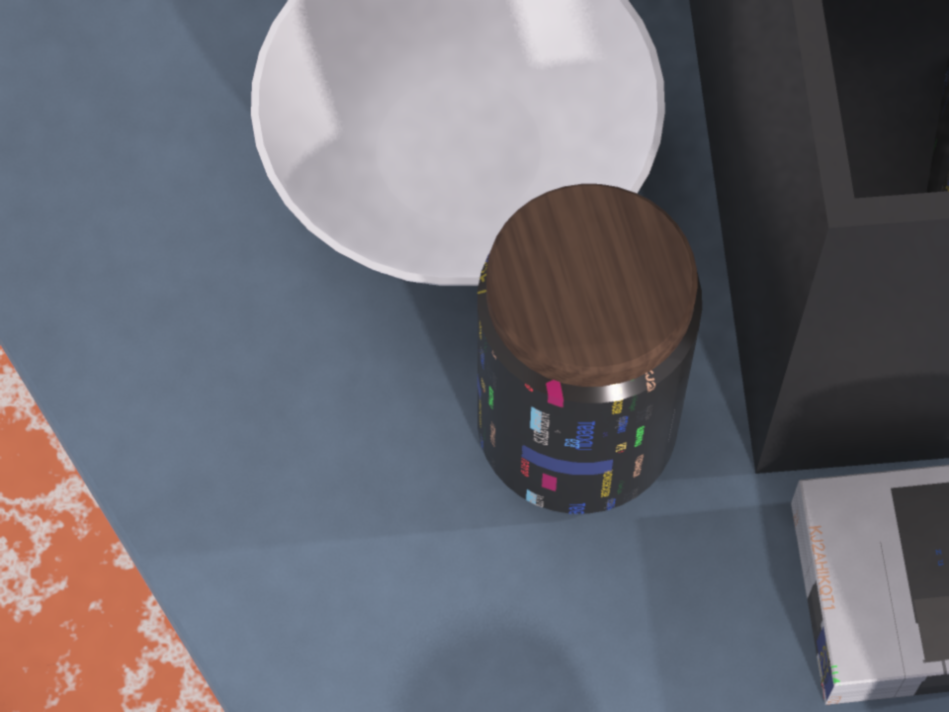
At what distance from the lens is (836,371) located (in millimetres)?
877

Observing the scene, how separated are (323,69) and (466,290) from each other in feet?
0.370

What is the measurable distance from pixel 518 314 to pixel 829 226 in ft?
0.412

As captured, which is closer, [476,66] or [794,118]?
[794,118]

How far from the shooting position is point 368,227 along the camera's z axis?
99.9cm

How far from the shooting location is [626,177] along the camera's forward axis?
0.984m

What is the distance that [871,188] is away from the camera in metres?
1.016

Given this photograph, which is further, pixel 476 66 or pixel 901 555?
pixel 476 66

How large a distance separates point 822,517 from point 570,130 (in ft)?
0.672

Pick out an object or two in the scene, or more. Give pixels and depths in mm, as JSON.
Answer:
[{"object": "jar", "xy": [584, 346], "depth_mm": 837}]

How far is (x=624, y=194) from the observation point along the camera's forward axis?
0.860m

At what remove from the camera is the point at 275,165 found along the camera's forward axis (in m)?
0.975

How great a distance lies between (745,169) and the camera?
93.1cm

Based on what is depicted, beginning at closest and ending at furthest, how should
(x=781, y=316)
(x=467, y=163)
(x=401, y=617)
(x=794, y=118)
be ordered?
(x=794, y=118)
(x=781, y=316)
(x=401, y=617)
(x=467, y=163)

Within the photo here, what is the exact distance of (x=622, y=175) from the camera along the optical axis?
3.244 ft

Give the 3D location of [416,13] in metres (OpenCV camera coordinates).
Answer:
(-0.025, -0.146, 1.034)

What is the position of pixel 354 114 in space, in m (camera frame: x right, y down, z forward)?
(-0.051, -0.103, 1.027)

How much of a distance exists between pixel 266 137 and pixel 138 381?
11.2cm
